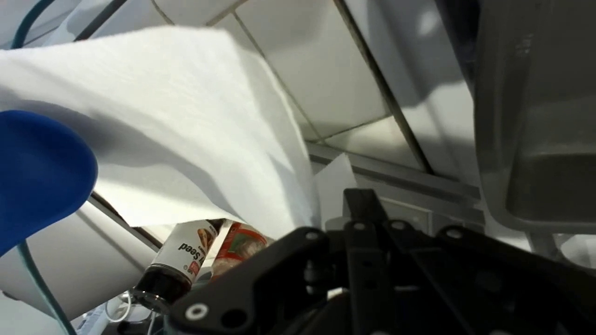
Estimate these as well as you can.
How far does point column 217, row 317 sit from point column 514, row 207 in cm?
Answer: The Euclidean distance from point column 514, row 207 to point column 217, row 317 measures 17.3 cm.
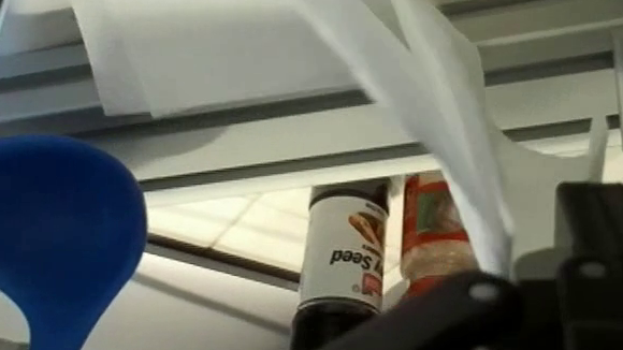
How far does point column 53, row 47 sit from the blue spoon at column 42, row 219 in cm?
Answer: The Euclidean distance from the blue spoon at column 42, row 219 to point column 53, row 47 measures 8.3 cm.
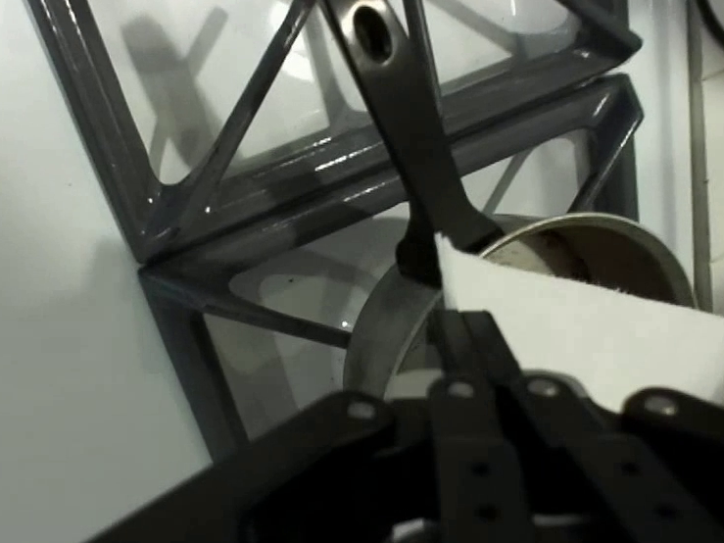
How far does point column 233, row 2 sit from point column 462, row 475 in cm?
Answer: The Euclidean distance from point column 462, row 475 to point column 233, row 2 measures 25.3 cm.
